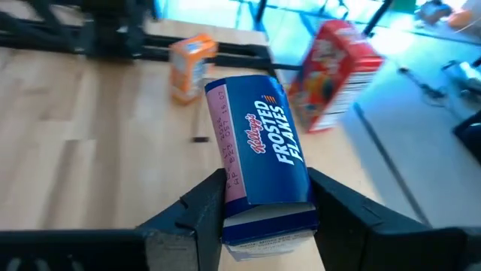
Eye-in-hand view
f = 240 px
- Would getting the red box at (343,61) to the orange box at (194,49) involve moving it closer to the camera or farther from the camera?
- Farther
- On screen, must the orange box at (194,49) move down or up to reach the blue cereal box at (271,214)?
- Down
- In the photo, is the orange box at (194,49) further right or further left than the blue cereal box at (271,214)?
- Left
- In the wrist camera image, does the orange box at (194,49) need to be moved right or left to be at the red box at (343,61)?
- Right
- Moving the red box at (343,61) toward the blue cereal box at (271,214): up or down, as seen in the picture?
- Down
- With an aperture of 1 inch, is the gripper too narrow for the red box at (343,61)?
- Yep
- Is the width of the orange box at (194,49) shorter than 4 inches?
- Yep
- to bring the red box at (343,61) to the blue cereal box at (271,214), closer to camera or farther from camera?
- Closer
